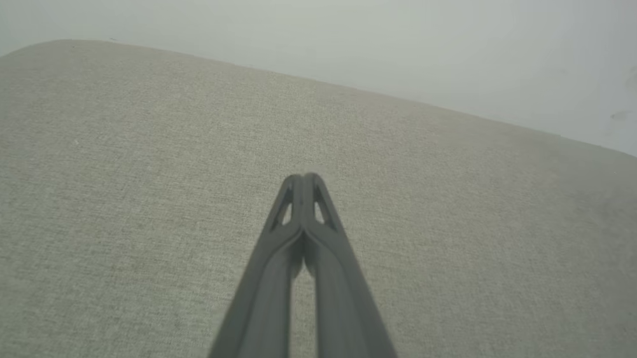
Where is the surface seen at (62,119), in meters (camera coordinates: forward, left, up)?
(0.269, 0.229, 0.053)

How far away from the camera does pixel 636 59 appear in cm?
60.8

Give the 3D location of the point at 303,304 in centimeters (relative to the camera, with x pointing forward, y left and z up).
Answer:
(19.5, 0.9, -7.6)

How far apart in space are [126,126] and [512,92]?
0.716 m

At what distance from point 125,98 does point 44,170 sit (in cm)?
11.8

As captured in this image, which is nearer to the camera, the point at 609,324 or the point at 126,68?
the point at 609,324

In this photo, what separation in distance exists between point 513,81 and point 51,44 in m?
0.822

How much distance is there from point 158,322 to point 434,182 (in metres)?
0.258

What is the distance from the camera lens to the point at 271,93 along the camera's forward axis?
1.296ft

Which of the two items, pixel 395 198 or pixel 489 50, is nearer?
pixel 395 198

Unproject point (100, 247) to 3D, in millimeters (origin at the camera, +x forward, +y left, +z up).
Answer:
(191, 134, -42)

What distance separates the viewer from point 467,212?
0.954ft

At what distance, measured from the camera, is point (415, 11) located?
0.561 meters

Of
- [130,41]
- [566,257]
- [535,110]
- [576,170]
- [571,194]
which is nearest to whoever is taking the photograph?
[566,257]

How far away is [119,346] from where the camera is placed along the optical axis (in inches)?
6.28

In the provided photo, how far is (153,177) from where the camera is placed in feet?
0.786

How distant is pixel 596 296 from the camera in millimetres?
254

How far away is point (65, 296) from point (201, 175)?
0.379 ft

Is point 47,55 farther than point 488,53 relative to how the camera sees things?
No

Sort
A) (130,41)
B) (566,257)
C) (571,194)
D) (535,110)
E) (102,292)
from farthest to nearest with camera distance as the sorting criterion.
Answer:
(535,110) → (130,41) → (571,194) → (566,257) → (102,292)

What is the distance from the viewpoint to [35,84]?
309 mm

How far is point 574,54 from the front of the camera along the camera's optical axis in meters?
0.606

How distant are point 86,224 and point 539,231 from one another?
0.368 meters
